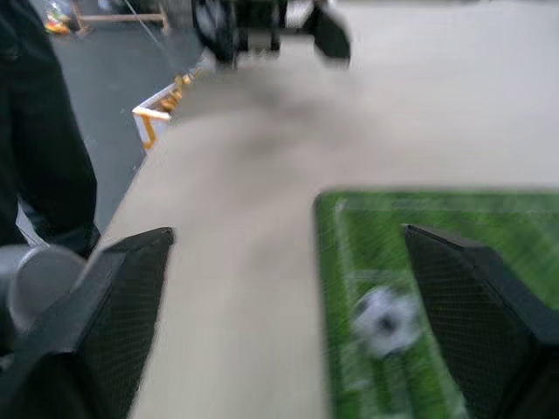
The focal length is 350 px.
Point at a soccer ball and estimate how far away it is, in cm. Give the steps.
Location: (385, 323)
Edge pixels: (382, 288), (389, 354)
Span in the image = √((389 - 382)² + (354 - 288)²) = 66 px
Actual span ≈ 2.6 cm
Depth = focal length · actual span / span in the image = 350 · 2.6 / 66 = 13.8 cm
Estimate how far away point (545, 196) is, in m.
0.175
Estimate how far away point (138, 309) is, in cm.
7.6
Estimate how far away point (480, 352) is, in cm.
6.8
